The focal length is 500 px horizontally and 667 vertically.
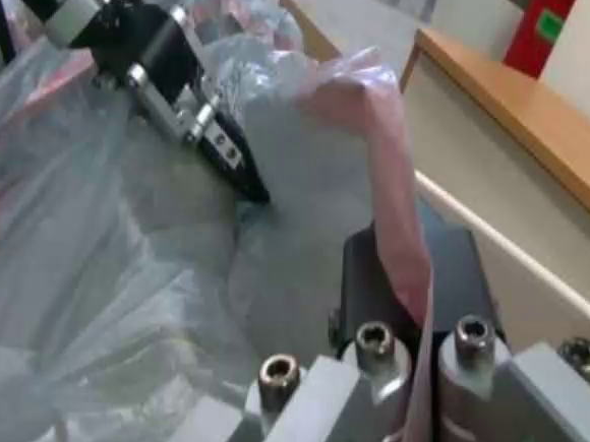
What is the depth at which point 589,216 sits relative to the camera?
40.5 centimetres

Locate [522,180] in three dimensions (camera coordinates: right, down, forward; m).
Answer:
(0.222, -0.029, 0.458)

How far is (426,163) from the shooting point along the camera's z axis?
1.821ft

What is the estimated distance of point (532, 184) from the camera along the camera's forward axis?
1.479 feet

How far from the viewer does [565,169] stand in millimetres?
410

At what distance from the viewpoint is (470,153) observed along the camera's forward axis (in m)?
0.508

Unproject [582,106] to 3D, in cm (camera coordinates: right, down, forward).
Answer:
(45.4, -13.5, 71.9)

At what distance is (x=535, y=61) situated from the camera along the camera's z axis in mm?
938

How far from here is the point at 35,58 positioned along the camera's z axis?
0.712 meters

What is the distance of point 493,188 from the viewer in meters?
0.486

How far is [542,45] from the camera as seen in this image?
3.030ft
